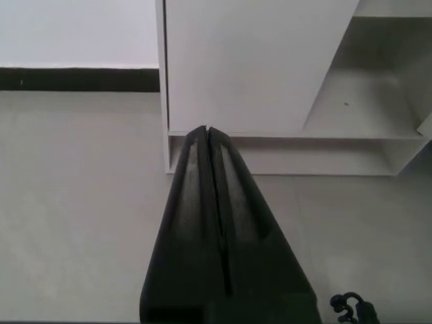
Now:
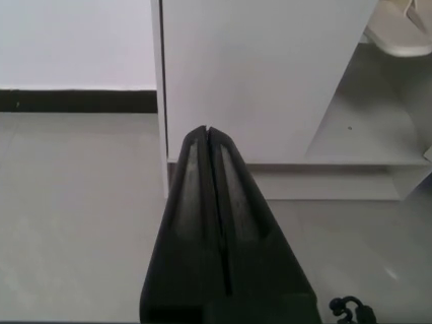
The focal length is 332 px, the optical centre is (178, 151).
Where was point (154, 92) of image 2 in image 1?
[157, 73]
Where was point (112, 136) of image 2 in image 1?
[114, 114]
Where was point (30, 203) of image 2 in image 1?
[36, 177]
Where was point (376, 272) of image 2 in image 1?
[369, 242]
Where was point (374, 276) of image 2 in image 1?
[367, 246]
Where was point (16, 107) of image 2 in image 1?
[20, 85]
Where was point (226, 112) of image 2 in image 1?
[227, 83]
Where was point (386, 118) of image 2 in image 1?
[382, 94]
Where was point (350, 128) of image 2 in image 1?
[346, 104]
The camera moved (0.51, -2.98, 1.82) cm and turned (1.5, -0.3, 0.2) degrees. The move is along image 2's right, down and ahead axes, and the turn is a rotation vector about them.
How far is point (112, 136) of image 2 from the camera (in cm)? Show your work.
In image 1: (114, 114)
Lens distortion: small
Without the rotation = (114, 114) rotated by (-1.5, 0.3, -0.2) degrees = (116, 123)
Disparity in y = 123 - 136 = -13 px
Pixels from centre = 123 - 151 = -28 px
Depth = (focal length * move down - pixels from centre * move ahead) / disparity = (332 * (-2.98) - (-28) * 1.82) / (-13) = (-989.36 - (-50.96)) / (-13) = -938.4 / (-13) = 72.2 cm
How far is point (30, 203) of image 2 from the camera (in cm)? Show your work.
In image 1: (36, 177)
Lens distortion: small
Without the rotation = (36, 177) rotated by (-1.5, 0.3, -0.2) degrees = (38, 186)
Disparity in y = 186 - 203 = -17 px
Pixels from centre = 186 - 151 = 35 px
Depth = (focal length * move down - pixels from centre * move ahead) / disparity = (332 * (-2.98) - 35 * 1.82) / (-17) = (-989.36 - 63.7) / (-17) = -1053.06 / (-17) = 61.9 cm
